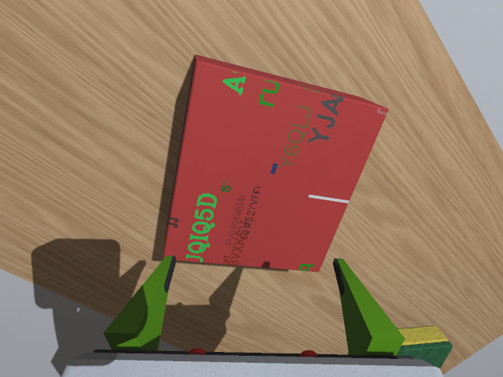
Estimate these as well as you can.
[request] How far must the arm move sideways so the gripper is aligned with the spot at pixel x=29, y=162 in centimetres? No need to be exact. Return JSON. Use signs: + is right.
[reply] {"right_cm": -14}
[request] Which way is the spot at pixel x=357, y=144 from the fingertips, left or right, and how far in centimetres? No need to be exact. Return JSON. Use signs: + is right.
[reply] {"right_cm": 6}
[request] Distance from the jaw tips to the box seen at x=265, y=167 along the approach axis in centimetres? No need to be exact. Return JSON.
[reply] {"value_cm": 5}
[request] Estimate the distance between the fingertips and the spot at pixel x=52, y=181. Report lengths in centimetres. No need to be exact. Return JSON.
[reply] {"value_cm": 14}
[request] Does the ray from the fingers go within 3.5 cm of the box seen at x=265, y=167? Return JSON.
[reply] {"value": true}
